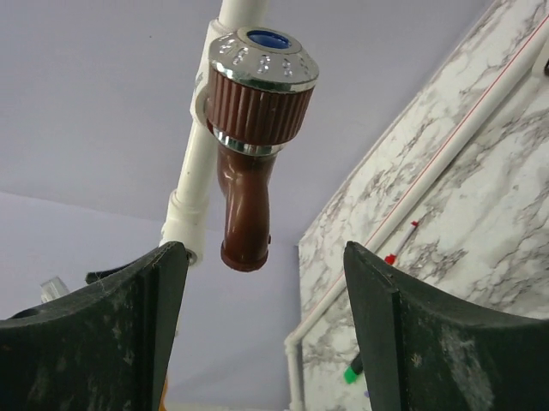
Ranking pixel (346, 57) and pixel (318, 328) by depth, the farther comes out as pixel (318, 328).
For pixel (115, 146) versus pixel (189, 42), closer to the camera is pixel (189, 42).
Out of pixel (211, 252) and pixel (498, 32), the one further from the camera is pixel (211, 252).
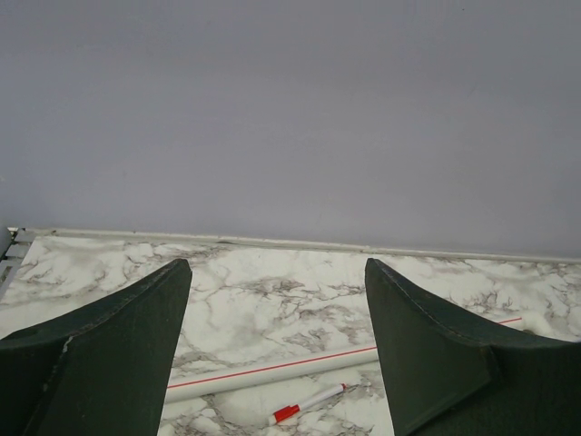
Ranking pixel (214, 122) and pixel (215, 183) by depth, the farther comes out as pixel (215, 183).
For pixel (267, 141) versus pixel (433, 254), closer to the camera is pixel (267, 141).
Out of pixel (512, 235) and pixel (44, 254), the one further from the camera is pixel (512, 235).
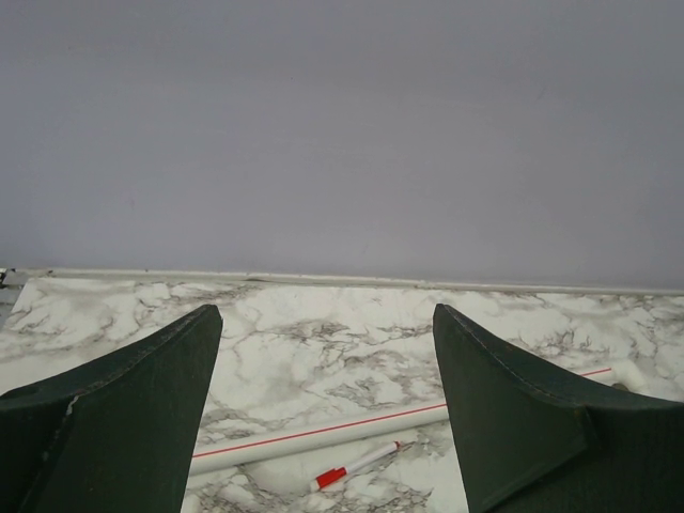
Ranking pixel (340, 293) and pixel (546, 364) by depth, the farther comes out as pixel (340, 293).
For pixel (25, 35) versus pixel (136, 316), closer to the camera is pixel (25, 35).
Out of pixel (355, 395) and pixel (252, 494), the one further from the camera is pixel (355, 395).
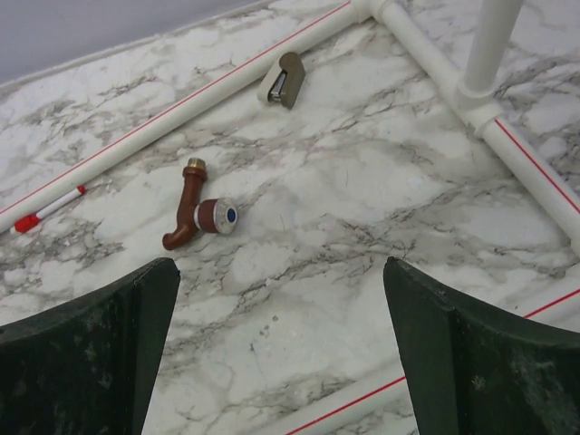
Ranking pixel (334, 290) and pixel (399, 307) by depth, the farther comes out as pixel (334, 290).
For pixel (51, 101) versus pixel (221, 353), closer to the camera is pixel (221, 353).
